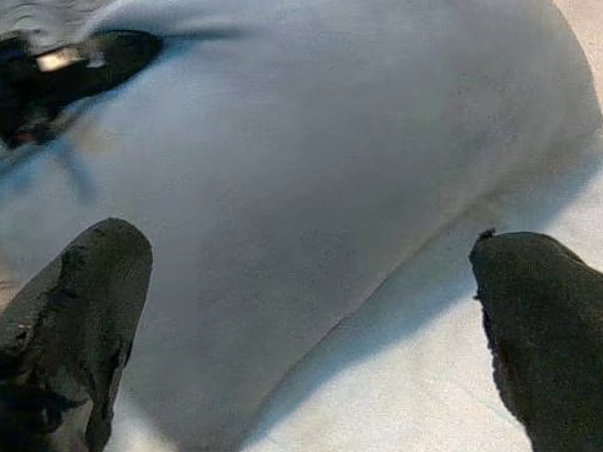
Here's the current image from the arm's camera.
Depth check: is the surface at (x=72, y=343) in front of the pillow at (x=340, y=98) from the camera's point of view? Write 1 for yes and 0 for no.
1

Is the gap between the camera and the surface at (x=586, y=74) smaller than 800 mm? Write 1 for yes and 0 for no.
1

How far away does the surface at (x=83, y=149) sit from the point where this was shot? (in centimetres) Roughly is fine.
28 cm

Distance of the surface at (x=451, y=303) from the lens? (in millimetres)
335 mm

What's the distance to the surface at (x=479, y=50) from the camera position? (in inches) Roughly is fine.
12 in

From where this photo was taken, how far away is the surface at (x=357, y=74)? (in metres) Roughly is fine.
0.28 m

